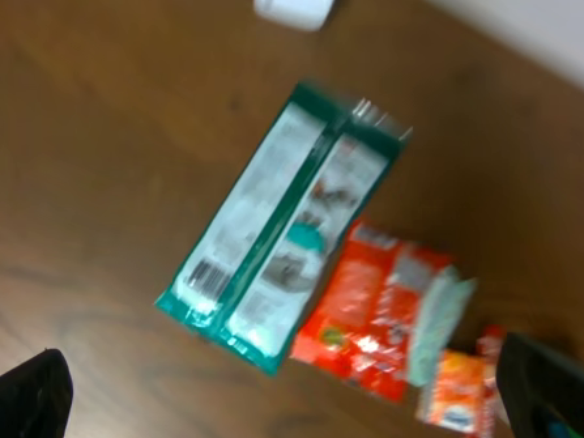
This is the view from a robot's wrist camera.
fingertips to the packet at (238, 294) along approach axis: 29.0 cm
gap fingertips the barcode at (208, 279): 34.5 cm
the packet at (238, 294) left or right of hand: left
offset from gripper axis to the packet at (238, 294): left 3.7 cm, then down 17.4 cm
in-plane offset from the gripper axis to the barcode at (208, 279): left 6.8 cm, then down 16.0 cm
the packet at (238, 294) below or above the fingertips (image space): above
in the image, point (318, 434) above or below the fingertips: below
